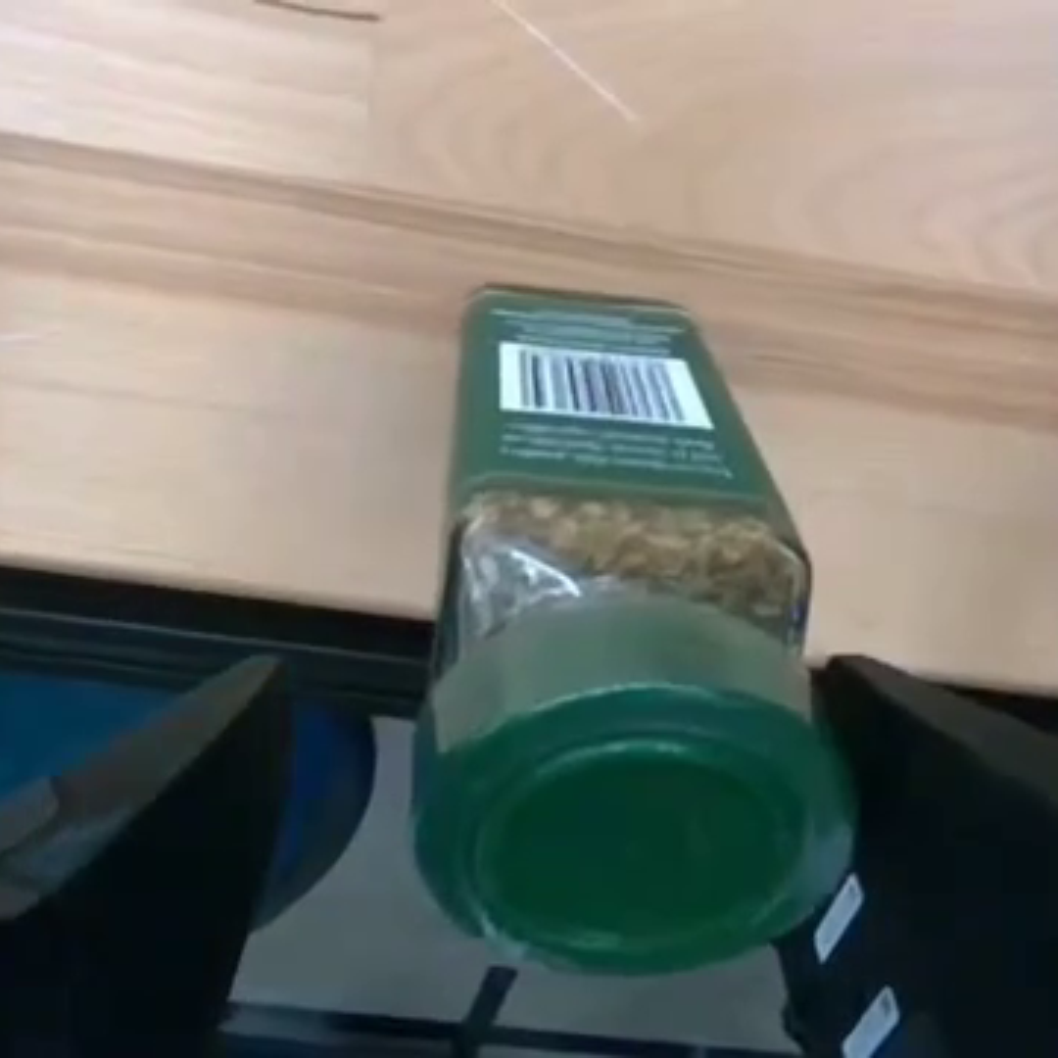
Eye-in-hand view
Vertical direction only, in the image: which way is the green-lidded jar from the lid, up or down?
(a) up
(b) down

a

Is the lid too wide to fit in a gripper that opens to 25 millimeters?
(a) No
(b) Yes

b

